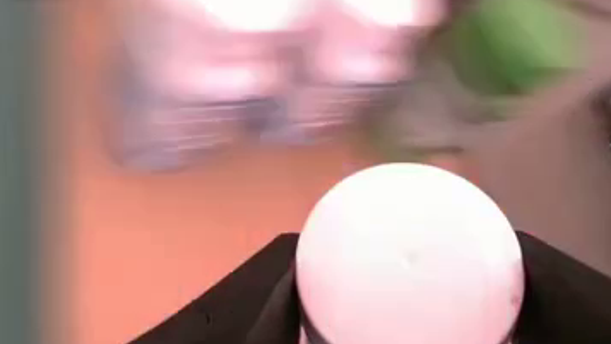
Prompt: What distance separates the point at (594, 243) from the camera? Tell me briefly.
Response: Maybe 1995 mm.

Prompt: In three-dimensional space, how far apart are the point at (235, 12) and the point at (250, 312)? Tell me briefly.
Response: About 103 mm apart.

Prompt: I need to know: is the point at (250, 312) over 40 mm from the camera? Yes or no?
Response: yes

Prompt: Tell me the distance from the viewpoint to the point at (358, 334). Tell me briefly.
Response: Maybe 88 mm.

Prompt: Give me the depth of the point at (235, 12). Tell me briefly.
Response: Approximately 155 mm.

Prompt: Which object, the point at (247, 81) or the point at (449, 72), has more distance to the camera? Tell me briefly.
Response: The point at (449, 72) is the farther one.

